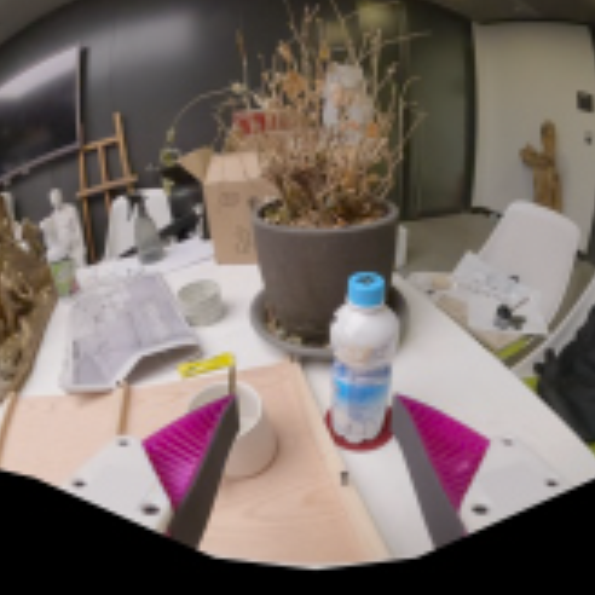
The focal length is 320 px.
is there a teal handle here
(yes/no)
no

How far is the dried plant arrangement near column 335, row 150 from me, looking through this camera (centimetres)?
roughly 43.5 cm

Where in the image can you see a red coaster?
column 360, row 444

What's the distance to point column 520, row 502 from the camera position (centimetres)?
roughly 5.5 cm

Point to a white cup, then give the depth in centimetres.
column 255, row 444, 29.5 cm

